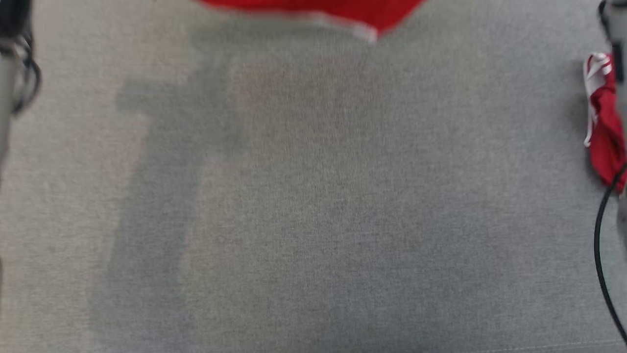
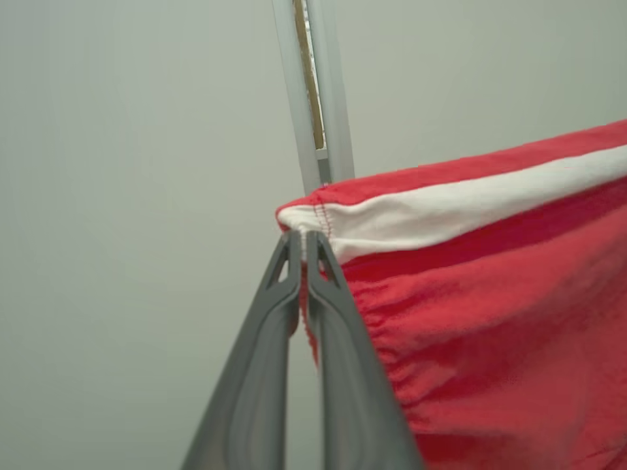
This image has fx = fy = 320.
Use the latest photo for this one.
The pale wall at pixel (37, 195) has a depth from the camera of 389 millimetres.
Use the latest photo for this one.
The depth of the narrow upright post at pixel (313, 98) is 489 millimetres.
